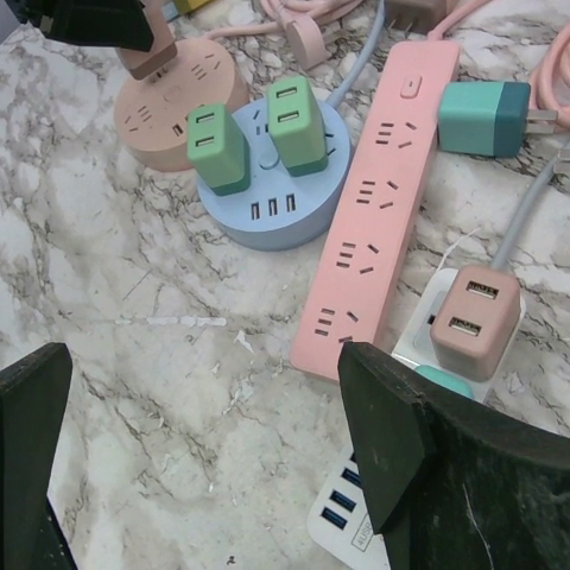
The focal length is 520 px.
Query: Taking image rows numbered from the bottom, is the row of the pink power strip at <353, 287> minus the row of the round pink socket hub at <198, 80> negative or positive?
Result: negative
Query: Suppose the round pink socket hub at <198, 80> moved straight down the image without any sideways drift. Would it end up in the left half of the frame?
Result: yes
Query: In OpenGL-style texture coordinates with v = 0 at the bottom of the image, which has the greater v, the pink power strip at <353, 287> or the round pink socket hub at <198, 80>?
Result: the round pink socket hub
Query: If sunlight bounced off a mirror at the round pink socket hub at <198, 80> and landed on the pink power strip at <353, 287>, which way in the frame would the reflected light travel, left or right?
Result: right
